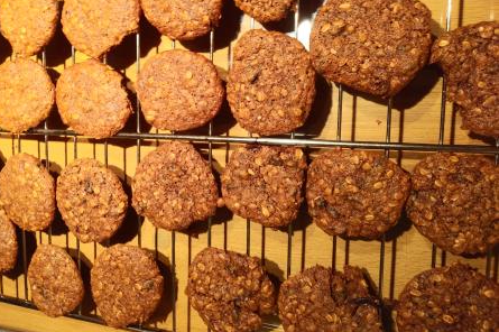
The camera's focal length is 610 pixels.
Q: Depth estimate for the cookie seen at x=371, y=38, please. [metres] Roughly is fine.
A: 0.40
